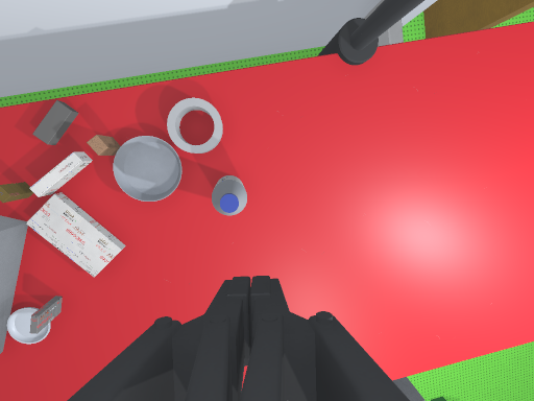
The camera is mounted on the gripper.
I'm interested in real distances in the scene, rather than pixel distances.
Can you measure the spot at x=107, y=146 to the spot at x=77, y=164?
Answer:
3.2 inches.
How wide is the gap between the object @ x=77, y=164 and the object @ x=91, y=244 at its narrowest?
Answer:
0.4 inches.
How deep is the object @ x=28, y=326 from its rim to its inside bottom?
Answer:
0.4 inches.
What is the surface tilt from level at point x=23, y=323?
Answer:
0°.
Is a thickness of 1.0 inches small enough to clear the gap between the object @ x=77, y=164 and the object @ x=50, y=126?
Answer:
Yep.
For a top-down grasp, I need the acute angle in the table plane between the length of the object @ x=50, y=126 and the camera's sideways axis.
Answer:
52°.
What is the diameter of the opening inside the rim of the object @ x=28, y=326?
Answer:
3.1 inches.
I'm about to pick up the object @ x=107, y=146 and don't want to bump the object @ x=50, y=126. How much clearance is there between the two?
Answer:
2.8 inches.
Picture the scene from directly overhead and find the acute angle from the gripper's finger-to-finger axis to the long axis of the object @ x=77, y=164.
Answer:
37°.
